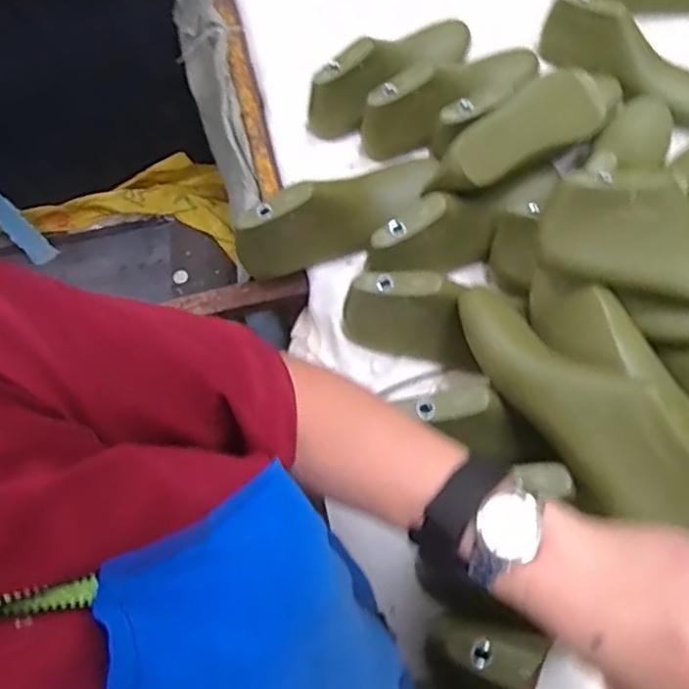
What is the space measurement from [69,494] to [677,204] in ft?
1.612

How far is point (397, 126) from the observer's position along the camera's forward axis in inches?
27.83

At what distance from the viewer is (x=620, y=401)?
0.452 metres

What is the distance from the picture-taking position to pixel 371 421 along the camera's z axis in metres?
0.344

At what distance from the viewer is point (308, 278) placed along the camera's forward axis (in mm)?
670

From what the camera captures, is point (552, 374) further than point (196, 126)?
No

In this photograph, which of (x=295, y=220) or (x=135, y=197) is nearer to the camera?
(x=295, y=220)

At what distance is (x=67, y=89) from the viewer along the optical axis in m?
1.082

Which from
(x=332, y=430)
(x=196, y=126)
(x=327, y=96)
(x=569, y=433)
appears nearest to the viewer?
(x=332, y=430)

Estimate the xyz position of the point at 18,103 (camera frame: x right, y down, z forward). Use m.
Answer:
(-0.584, -0.432, 1.080)

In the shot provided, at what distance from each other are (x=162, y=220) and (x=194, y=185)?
0.379 feet

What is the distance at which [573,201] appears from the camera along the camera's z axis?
1.610 ft

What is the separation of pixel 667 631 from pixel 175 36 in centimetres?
111.2

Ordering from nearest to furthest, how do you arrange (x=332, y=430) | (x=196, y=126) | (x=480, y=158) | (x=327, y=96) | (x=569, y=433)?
(x=332, y=430)
(x=569, y=433)
(x=480, y=158)
(x=327, y=96)
(x=196, y=126)

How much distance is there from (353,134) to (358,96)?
5.0cm

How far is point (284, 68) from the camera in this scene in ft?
6.016

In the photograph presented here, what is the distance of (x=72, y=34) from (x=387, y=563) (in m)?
0.973

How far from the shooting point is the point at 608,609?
0.871 ft

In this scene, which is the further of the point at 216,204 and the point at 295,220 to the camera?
the point at 216,204

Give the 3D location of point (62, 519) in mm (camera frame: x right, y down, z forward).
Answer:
(-78, 48, 170)

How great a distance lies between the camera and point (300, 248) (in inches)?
25.16

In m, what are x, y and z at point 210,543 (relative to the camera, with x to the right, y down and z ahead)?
(-0.045, 0.066, 0.205)

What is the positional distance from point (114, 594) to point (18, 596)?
0.026 metres
